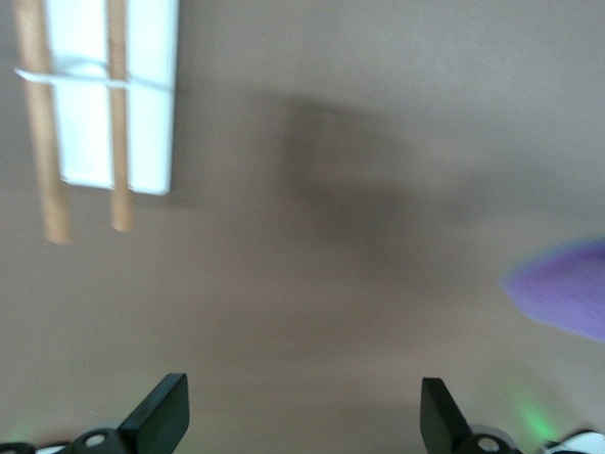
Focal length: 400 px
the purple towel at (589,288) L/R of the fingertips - Right.
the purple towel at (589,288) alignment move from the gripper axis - Right by 19.0 cm, then up by 2.5 cm.
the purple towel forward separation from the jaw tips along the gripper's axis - 11.2 cm.
